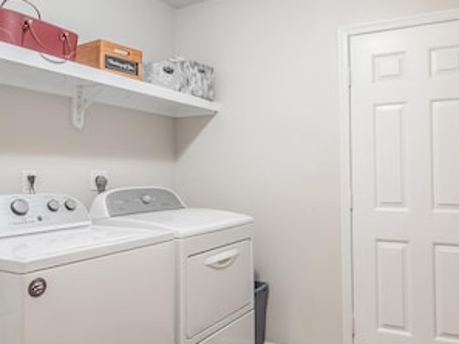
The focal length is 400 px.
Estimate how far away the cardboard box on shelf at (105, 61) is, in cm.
203.3
